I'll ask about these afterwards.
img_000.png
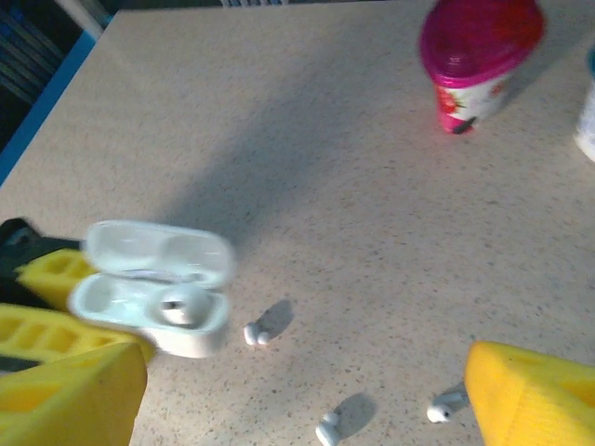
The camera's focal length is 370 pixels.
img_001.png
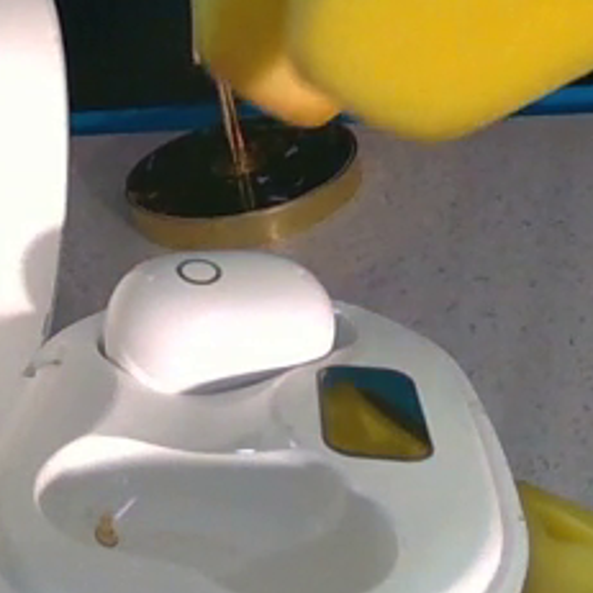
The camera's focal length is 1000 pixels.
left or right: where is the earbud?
left

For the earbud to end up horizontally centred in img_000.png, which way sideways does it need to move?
right

